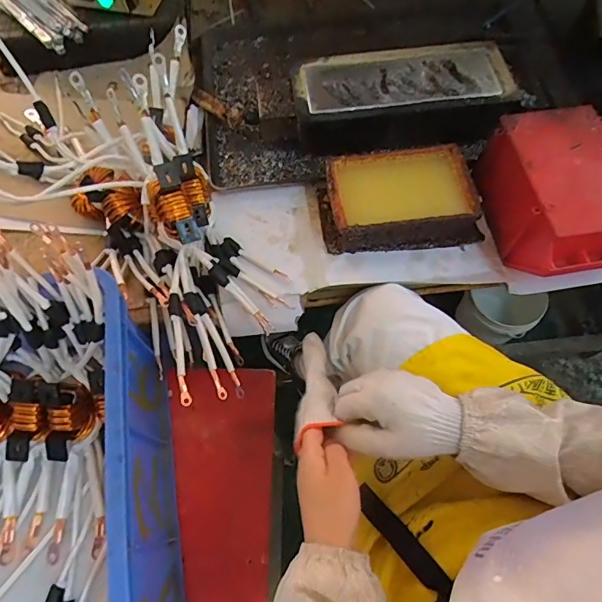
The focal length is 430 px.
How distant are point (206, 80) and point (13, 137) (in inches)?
14.00

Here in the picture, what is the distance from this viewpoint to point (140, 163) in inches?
22.94

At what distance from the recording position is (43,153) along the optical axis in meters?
0.72

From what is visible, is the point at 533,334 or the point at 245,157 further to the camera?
the point at 533,334

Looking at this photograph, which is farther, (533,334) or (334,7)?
(533,334)

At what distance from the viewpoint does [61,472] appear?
1.861 ft

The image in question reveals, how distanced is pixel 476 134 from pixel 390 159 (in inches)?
7.35

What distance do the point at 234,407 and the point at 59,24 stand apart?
74.2cm

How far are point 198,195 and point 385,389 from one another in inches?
15.29

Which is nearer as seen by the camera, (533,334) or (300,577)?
(300,577)

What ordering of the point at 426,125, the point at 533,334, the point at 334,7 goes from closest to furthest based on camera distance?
the point at 426,125, the point at 334,7, the point at 533,334

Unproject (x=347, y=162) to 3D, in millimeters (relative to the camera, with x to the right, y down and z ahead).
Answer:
(69, -202, 632)

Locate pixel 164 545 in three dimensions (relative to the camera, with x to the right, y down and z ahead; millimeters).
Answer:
(-165, 295, 522)

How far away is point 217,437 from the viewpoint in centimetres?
61.2

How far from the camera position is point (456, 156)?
64.0cm

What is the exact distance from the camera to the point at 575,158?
56.9cm

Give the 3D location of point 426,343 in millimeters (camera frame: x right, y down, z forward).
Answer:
(150, 50, 517)

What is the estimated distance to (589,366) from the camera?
1.37 m

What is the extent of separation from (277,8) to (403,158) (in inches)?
20.75

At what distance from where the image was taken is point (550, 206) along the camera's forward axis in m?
0.54

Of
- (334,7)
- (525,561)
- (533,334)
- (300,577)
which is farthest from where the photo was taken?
(533,334)

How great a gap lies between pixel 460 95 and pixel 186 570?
0.77 meters

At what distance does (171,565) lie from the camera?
0.53 m
